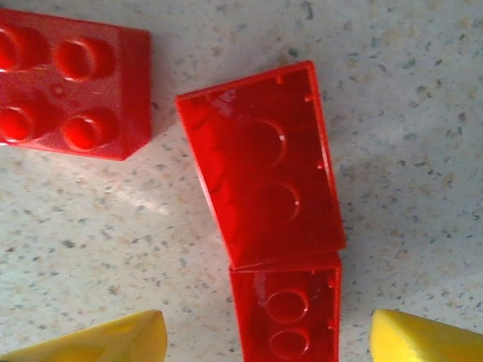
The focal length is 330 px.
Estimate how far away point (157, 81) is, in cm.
9.4
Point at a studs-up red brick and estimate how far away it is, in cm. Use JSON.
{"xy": [69, 83], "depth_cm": 7.6}
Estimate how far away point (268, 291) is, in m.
0.097
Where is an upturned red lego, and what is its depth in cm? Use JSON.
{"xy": [286, 323], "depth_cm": 10.3}
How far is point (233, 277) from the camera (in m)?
0.094
